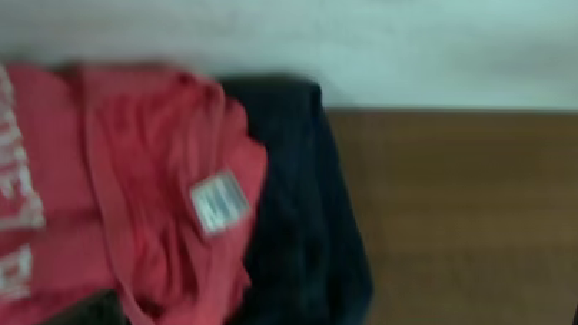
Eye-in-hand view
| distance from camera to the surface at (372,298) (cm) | 41.3 |
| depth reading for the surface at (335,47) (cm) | 38.1 |
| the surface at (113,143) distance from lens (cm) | 34.4 |
